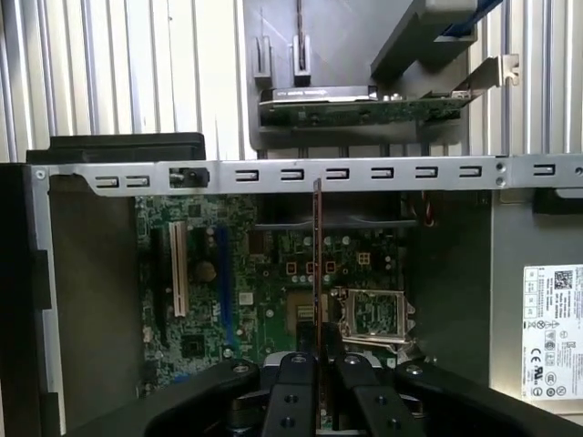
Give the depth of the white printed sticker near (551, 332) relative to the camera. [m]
0.200 metres.
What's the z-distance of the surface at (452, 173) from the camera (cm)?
17.7 centimetres.
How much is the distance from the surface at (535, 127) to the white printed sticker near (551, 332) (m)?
0.231 metres.
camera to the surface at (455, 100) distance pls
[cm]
26.6 centimetres.
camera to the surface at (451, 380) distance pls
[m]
0.102 metres.
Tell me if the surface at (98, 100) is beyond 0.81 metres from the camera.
No.
